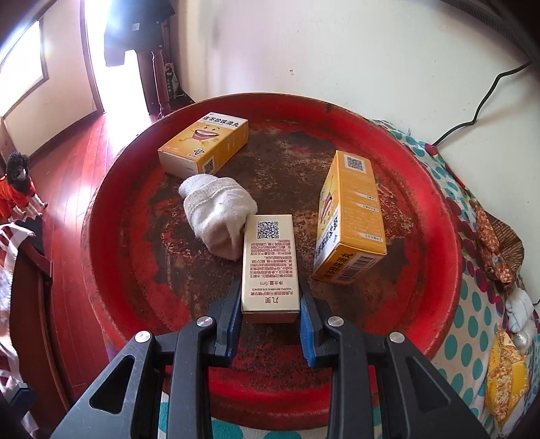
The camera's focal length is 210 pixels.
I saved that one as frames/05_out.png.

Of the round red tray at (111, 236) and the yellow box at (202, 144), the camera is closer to the round red tray.
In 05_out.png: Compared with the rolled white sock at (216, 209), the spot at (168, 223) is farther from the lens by 0.033 m.
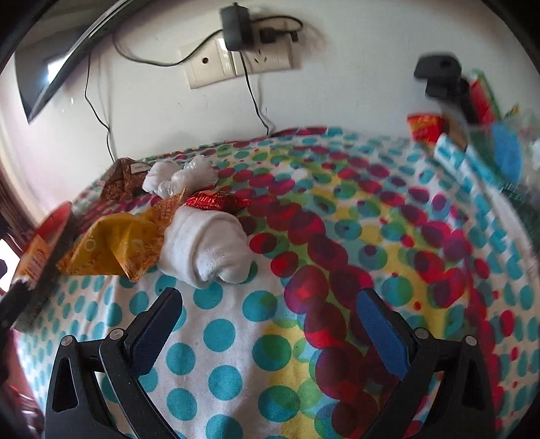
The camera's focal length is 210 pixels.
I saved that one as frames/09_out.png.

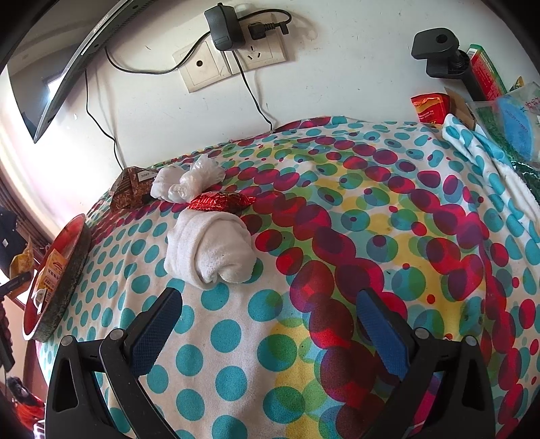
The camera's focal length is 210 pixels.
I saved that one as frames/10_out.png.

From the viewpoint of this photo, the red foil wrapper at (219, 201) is 0.168 m away.
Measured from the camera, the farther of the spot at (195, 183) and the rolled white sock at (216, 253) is the spot at (195, 183).
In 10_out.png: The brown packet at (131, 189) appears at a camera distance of 0.263 m.
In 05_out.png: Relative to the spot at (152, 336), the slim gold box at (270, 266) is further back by 0.043 m.
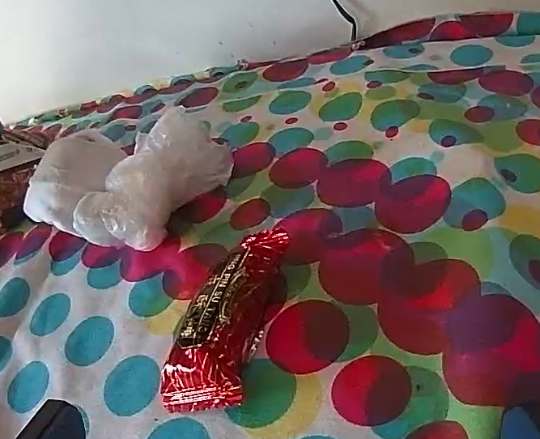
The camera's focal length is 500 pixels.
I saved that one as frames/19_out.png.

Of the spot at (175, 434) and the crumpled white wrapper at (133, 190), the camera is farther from the crumpled white wrapper at (133, 190).
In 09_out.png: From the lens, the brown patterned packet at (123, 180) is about 0.249 m away.
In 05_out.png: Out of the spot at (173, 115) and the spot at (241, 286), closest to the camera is the spot at (241, 286).
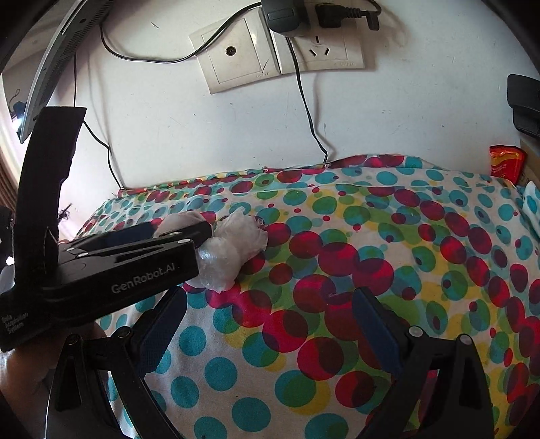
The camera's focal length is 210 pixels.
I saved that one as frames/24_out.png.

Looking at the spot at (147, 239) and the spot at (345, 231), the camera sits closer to the spot at (147, 239).
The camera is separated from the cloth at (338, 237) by 0.163 m.
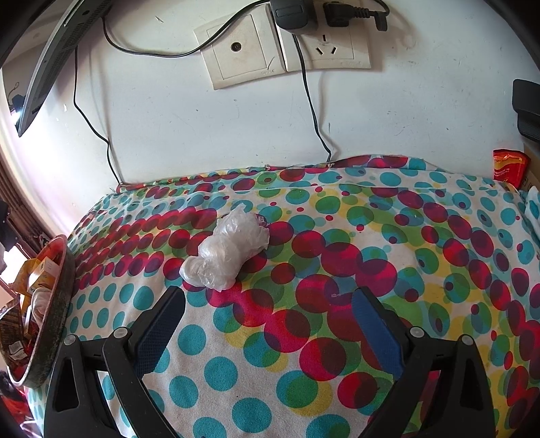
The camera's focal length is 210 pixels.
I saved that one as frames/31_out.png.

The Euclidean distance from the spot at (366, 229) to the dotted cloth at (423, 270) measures 0.058 m.
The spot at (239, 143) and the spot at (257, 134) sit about 0.029 m from each other.
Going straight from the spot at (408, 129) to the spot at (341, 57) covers 0.107 m.
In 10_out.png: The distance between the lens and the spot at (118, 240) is 0.257 m.
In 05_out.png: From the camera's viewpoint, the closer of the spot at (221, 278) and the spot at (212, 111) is the spot at (221, 278).
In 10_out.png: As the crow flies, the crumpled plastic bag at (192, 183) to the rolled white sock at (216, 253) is 0.126 m.
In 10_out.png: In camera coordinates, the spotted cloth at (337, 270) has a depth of 0.129 m.
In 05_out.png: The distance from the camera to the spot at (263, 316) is 0.099 m.
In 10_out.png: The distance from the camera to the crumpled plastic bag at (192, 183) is 0.220 m.
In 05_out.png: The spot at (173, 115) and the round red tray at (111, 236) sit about 0.151 m from each other.
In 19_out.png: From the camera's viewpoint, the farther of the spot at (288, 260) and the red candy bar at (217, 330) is the spot at (288, 260).
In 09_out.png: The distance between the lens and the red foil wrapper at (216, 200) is 0.166 m.
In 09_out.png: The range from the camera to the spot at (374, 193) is 0.193 m.
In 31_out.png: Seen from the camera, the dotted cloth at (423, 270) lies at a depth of 0.118 m.
